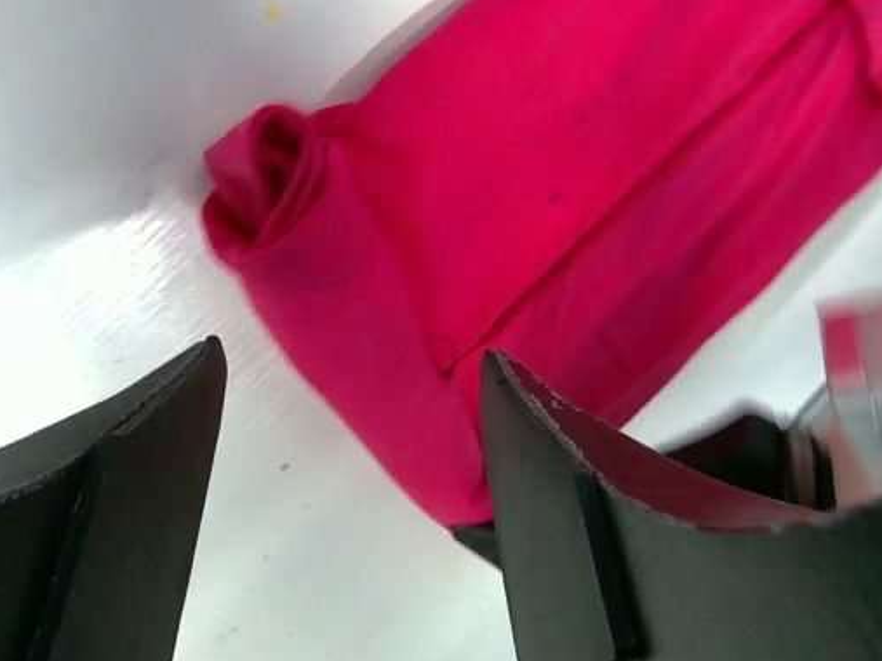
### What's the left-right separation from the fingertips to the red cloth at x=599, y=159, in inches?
Close to 3.4 in right.

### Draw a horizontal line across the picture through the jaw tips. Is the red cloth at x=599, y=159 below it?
No.

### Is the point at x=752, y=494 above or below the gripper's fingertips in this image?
In the image, the point at x=752, y=494 is below the gripper's fingertips.

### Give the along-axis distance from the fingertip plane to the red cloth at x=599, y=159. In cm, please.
11.3 cm.

